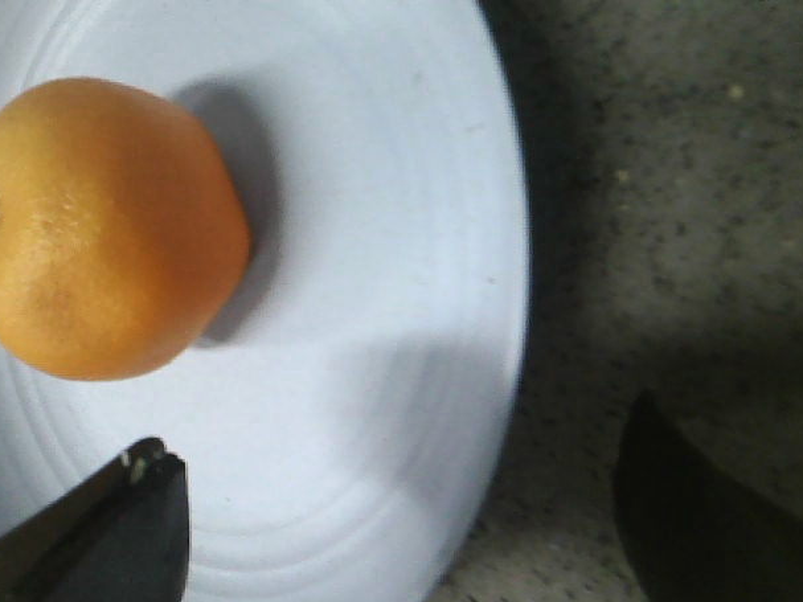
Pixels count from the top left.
### Do you know how far the fingertips are from the plate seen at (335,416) (centimeters)?
From the fingertips, the distance to the plate comes to 6.1 cm.

